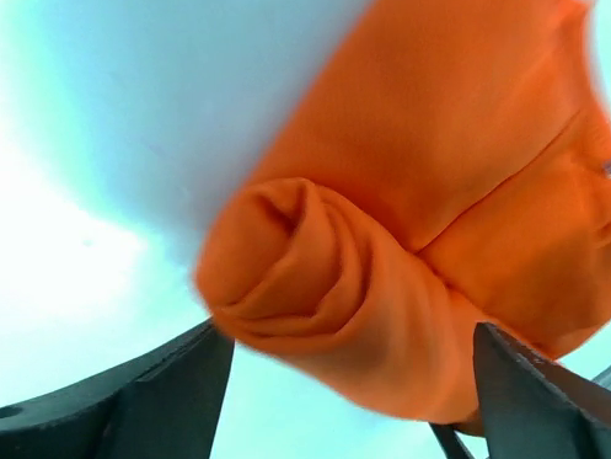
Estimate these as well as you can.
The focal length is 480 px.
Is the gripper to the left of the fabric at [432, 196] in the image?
Yes.
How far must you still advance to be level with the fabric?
4.6 cm.
